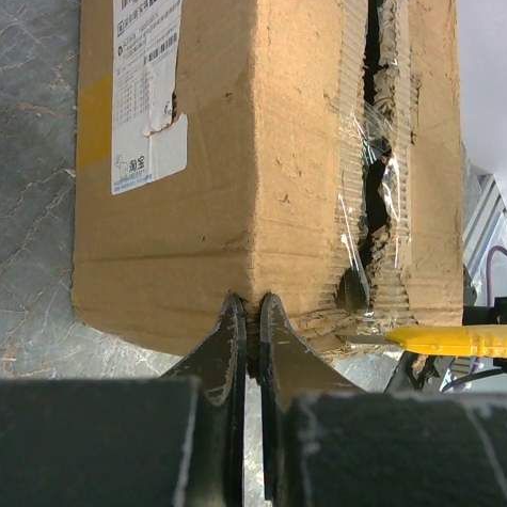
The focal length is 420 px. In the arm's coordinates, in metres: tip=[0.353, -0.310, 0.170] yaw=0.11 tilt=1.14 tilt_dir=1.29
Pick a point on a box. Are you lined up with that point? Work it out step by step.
Box: at (218, 164)
Going straight down, the gripper lands at: (103, 307)
Error right in the picture ≈ -0.016 m (measured in the arm's xy plane; from this camera angle, the point appears right of the landing spot)
Error up in the picture ≈ 0.049 m
Picture right, in the arm's axes = (cos(yaw), sin(yaw)) = (cos(0.11), sin(0.11)) = (0.994, 0.110)
Picture up, in the arm's axes = (-sin(yaw), cos(yaw)) = (-0.110, 0.994)
Move = error right × picture right + error up × picture up = -0.016 × (0.994, 0.110) + 0.049 × (-0.110, 0.994) = (-0.021, 0.047) m
Goal = tip + move = (0.353, -0.310) + (-0.021, 0.047) = (0.332, -0.263) m
Distance to move = √((-0.021)² + 0.047²) = 0.051 m
Lined up (within 0.02 m)? 0.051 ≥ 0.02, so no
